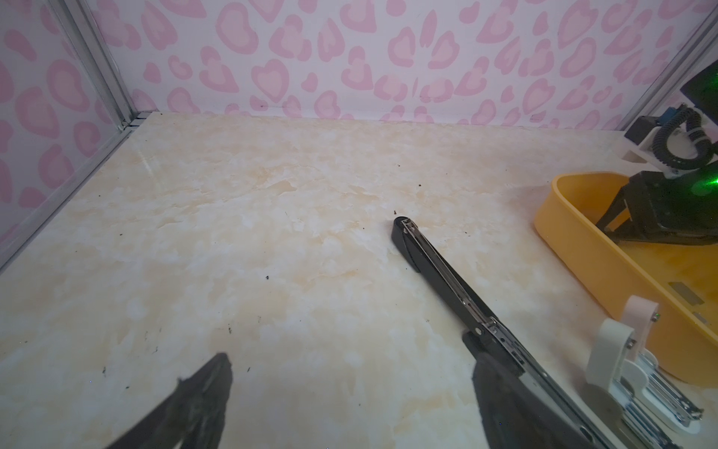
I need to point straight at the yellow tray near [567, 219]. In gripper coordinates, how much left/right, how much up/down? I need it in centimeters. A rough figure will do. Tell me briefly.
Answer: Move the gripper 27 centimeters right and 4 centimeters down.
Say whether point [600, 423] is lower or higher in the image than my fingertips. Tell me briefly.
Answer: Point [600, 423] is lower in the image.
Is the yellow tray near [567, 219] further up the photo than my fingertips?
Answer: Yes.
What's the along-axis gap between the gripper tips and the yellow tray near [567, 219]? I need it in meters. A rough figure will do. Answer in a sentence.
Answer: Along where the gripper points, the separation between its tips and the yellow tray near [567, 219] is 0.21 meters.
